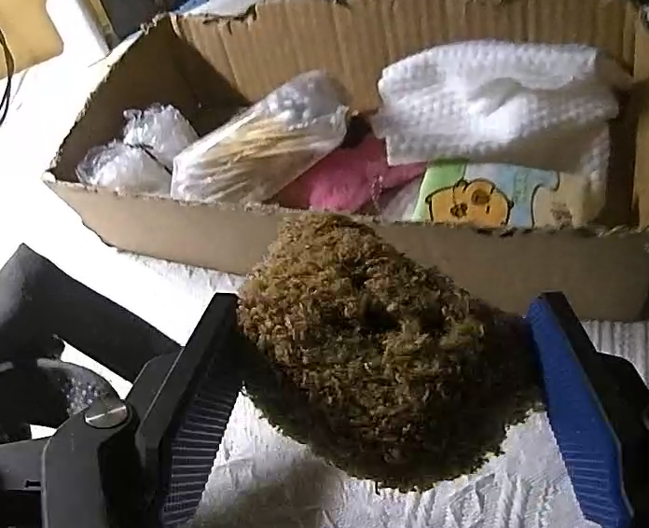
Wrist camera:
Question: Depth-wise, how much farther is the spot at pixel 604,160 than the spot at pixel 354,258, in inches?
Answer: 3.4 inches.

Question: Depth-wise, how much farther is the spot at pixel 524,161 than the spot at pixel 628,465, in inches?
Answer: 5.6 inches.

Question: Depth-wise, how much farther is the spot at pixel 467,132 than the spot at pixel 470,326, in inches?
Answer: 4.2 inches.

